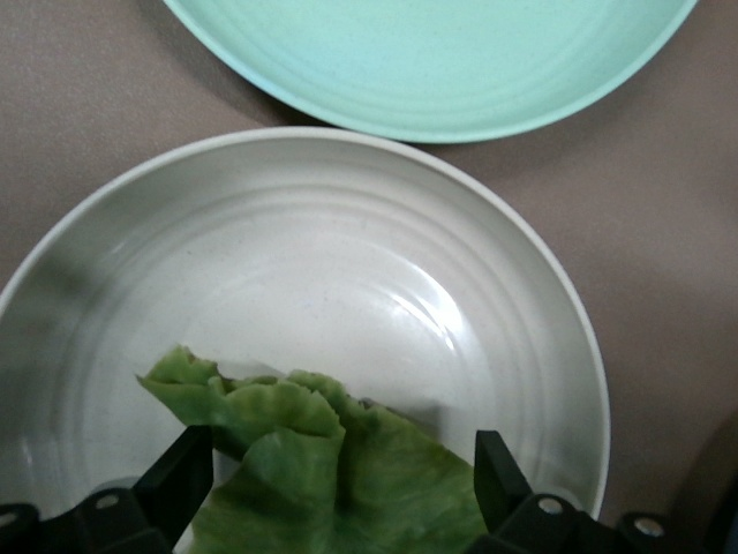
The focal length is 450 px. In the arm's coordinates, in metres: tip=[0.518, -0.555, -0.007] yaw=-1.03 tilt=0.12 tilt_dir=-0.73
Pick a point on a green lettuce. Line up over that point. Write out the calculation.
Green lettuce: at (337, 473)
Going straight down, the gripper lands at: (344, 451)
Error right in the image ≈ -0.003 m
Error up in the image ≈ 0.002 m
Image right, in the arm's axes = (cos(yaw), sin(yaw)) = (cos(-1.03), sin(-1.03)) = (0.515, -0.857)
Image up, in the arm's axes = (-sin(yaw), cos(yaw)) = (0.857, 0.515)
Move = error right × image right + error up × image up = -0.003 × (0.515, -0.857) + 0.002 × (0.857, 0.515) = (0.000, 0.004) m
Goal = tip + move = (0.518, -0.555) + (0.000, 0.004) = (0.518, -0.551) m
Length of the move = √(0.000² + 0.004²) = 0.004 m
Lined up to begin with (within 0.02 m)? 0.004 < 0.02, so yes
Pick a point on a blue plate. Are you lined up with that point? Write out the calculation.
Blue plate: at (408, 69)
Going straight down, the gripper lands at: (344, 451)
Error right in the image ≈ 0.024 m
Error up in the image ≈ 0.135 m
Image right, in the arm's axes = (cos(yaw), sin(yaw)) = (cos(-1.03), sin(-1.03)) = (0.515, -0.857)
Image up, in the arm's axes = (-sin(yaw), cos(yaw)) = (0.857, 0.515)
Move = error right × image right + error up × image up = 0.024 × (0.515, -0.857) + 0.135 × (0.857, 0.515) = (0.128, 0.049) m
Goal = tip + move = (0.518, -0.555) + (0.128, 0.049) = (0.646, -0.506) m
Length of the move = √(0.128² + 0.049²) = 0.137 m
Lined up (within 0.02 m)? 0.137 ≥ 0.02, so no
